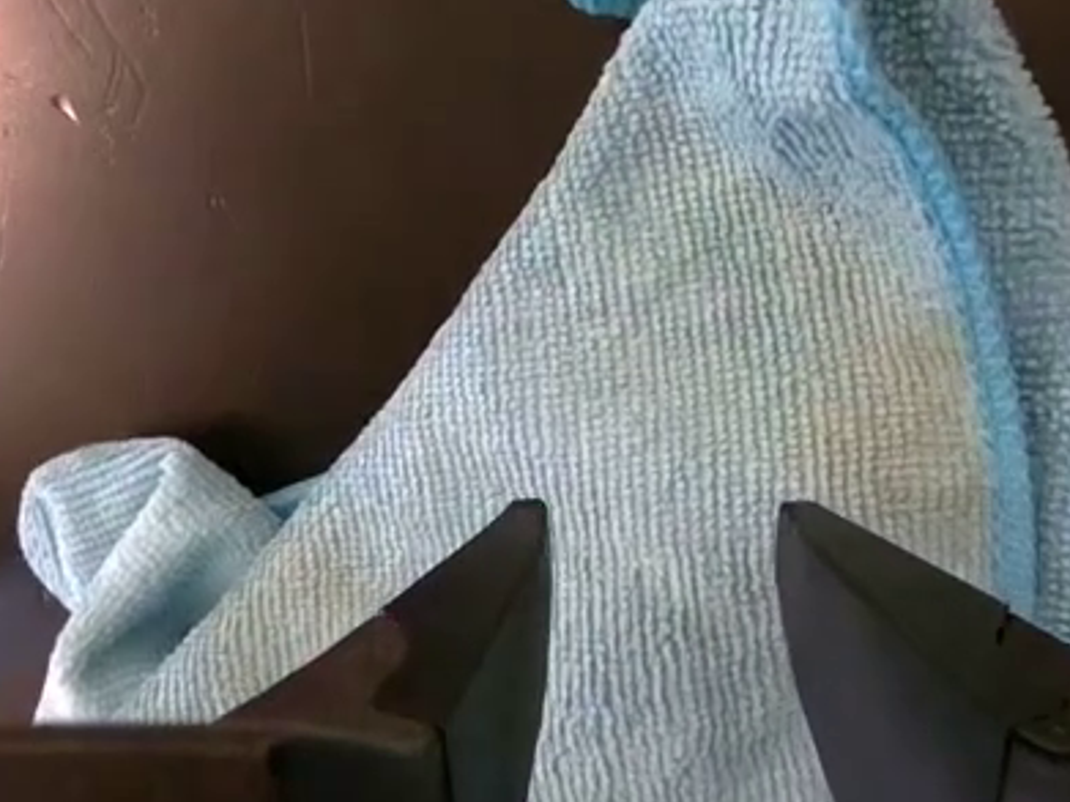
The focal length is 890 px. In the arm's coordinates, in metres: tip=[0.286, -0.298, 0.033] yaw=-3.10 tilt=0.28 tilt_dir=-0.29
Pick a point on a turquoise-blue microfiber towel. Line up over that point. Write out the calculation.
Turquoise-blue microfiber towel: at (792, 307)
Going straight down, the gripper lands at: (690, 485)
Offset right in the image ≈ 0.013 m
Offset up in the image ≈ 0.025 m
Image right, in the arm's axes = (cos(yaw), sin(yaw)) = (cos(-3.10), sin(-3.10)) = (-0.999, -0.042)
Image up, in the arm's axes = (-sin(yaw), cos(yaw)) = (0.042, -0.999)
Move = offset right × image right + offset up × image up = 0.013 × (-0.999, -0.042) + 0.025 × (0.042, -0.999) = (-0.012, -0.026) m
Target = tip + move = (0.286, -0.298) + (-0.012, -0.026) = (0.274, -0.324) m
Length of the move = √((-0.012)² + (-0.026)²) = 0.029 m
Lined up to begin with (within 0.02 m)? 0.029 ≥ 0.02, so no
